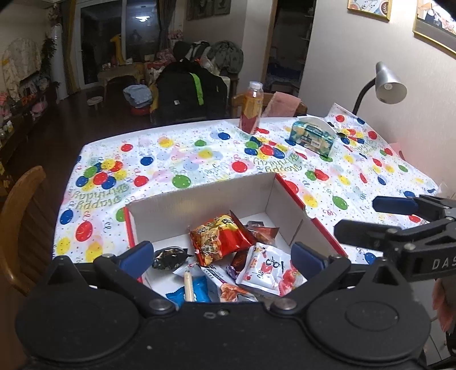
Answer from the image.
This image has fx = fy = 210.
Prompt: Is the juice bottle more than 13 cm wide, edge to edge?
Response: No

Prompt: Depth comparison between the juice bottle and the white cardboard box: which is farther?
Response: The juice bottle

